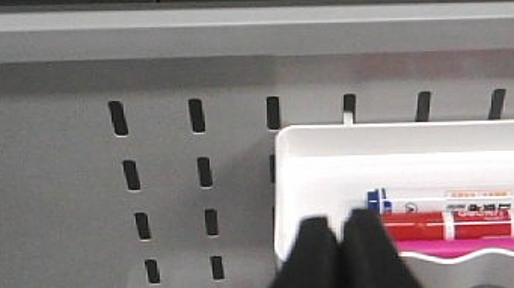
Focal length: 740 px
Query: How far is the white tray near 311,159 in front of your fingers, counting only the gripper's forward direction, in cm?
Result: About 24.5 cm, forward only.
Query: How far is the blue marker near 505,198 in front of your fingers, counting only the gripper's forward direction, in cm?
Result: About 22.2 cm, forward only.
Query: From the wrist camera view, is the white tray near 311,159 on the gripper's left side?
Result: yes
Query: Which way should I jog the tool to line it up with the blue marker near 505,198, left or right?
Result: That's right.
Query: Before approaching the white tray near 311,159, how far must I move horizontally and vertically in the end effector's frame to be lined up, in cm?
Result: In the tool frame, pointing the fingers straight at the white tray near 311,159 calls for a shift of 1.5 cm to the left and 10.9 cm down.
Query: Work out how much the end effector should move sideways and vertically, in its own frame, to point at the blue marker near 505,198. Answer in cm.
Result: You'd move 8.2 cm to the right and 12.0 cm down.
